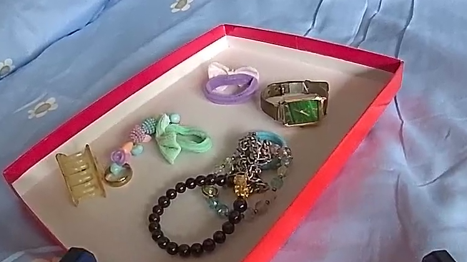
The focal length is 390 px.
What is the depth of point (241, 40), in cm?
41.9
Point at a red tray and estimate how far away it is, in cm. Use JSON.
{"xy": [346, 142], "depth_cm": 24.9}
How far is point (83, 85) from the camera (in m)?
0.47
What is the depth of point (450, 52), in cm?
35.4
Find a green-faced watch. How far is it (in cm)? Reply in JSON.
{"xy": [298, 105], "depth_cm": 29.3}
